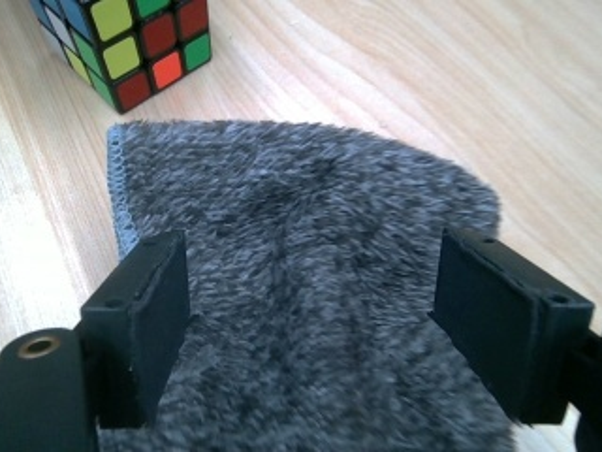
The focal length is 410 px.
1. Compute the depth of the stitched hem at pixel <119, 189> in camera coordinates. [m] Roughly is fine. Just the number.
0.13
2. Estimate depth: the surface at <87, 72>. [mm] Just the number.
177
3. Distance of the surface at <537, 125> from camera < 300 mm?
Yes
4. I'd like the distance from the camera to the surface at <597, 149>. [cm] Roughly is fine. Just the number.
21
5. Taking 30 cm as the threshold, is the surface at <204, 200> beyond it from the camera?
No
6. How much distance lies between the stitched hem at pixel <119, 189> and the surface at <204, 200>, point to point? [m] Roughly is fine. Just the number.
0.03
